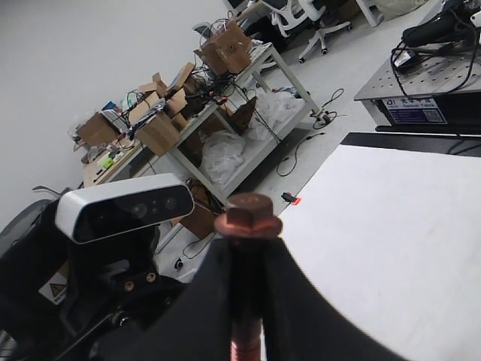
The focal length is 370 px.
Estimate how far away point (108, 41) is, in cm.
437.1
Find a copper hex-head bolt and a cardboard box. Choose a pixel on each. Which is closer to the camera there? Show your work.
Copper hex-head bolt: pixel (249, 218), depth: about 10.8 cm
Cardboard box: pixel (98, 131), depth: about 385.0 cm
Depths: 10.8 < 385.0
Closer to the camera: copper hex-head bolt
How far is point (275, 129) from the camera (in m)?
2.865
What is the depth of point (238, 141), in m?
3.017
